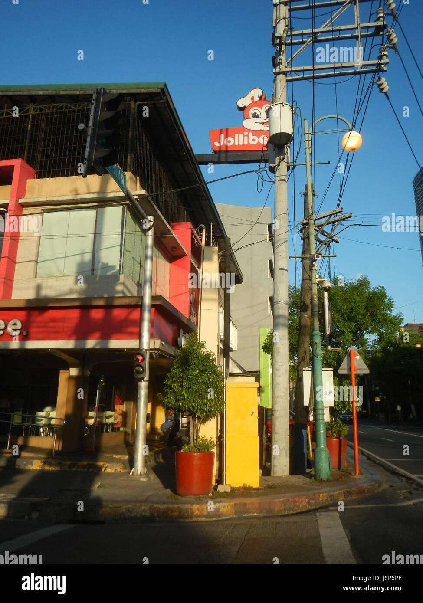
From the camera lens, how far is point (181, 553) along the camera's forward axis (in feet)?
18.2

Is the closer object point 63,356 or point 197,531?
point 197,531

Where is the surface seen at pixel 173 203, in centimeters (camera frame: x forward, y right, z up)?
(1833, -150, 392)

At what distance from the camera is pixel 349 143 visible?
436 inches

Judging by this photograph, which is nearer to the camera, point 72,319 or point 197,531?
point 197,531

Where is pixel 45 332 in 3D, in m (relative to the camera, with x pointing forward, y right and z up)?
(13.29, -4.79, -0.91)

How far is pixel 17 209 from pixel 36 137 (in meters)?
3.04

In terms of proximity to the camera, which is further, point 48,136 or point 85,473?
point 48,136

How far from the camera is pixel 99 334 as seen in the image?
13.0 metres

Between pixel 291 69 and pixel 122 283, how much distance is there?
7.30 m

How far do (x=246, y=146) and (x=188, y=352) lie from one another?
1503 cm

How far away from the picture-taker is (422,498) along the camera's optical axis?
9250 millimetres

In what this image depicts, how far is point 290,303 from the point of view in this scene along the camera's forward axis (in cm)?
4375

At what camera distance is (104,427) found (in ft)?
55.5

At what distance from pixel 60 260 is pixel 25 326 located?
2218mm

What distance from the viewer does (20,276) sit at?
47.1 feet

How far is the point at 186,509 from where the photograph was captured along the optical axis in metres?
7.96

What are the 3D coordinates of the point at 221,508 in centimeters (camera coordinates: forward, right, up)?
(802, 17, -360)

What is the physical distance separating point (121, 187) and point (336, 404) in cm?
935

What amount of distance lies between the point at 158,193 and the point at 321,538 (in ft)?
25.7

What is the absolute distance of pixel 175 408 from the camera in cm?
968
